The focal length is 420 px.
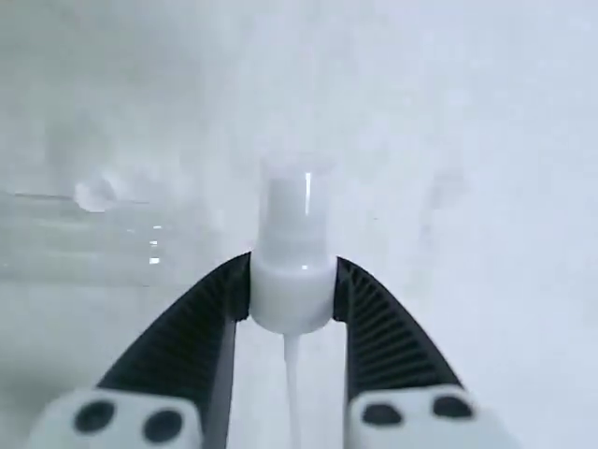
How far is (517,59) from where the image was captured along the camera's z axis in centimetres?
20.9

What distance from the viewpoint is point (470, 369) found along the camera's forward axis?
25.6cm

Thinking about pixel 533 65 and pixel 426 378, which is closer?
pixel 426 378

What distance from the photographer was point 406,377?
8.7 cm

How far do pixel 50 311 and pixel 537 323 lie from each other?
0.906 feet

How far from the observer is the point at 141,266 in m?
0.225

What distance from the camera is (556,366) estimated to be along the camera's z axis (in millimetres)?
259

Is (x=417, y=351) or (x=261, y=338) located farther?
(x=261, y=338)

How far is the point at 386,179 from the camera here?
8.67 inches

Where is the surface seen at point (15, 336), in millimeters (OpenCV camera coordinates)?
(-160, 61, 232)

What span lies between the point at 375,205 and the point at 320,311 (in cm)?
10.7

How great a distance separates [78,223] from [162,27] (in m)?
0.105

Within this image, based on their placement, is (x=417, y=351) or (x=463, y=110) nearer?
(x=417, y=351)

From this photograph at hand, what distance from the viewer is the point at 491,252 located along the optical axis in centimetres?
23.6

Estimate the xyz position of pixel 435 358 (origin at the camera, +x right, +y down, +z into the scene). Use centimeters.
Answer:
(2.8, 2.9, 9.2)

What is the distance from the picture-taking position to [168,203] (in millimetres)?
216

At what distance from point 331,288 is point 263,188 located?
101mm

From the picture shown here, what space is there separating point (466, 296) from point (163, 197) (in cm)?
17.6

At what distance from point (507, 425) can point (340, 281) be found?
213mm

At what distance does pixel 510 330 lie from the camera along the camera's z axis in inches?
9.85

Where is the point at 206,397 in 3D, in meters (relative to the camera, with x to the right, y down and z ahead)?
(-0.020, 0.033, 0.082)
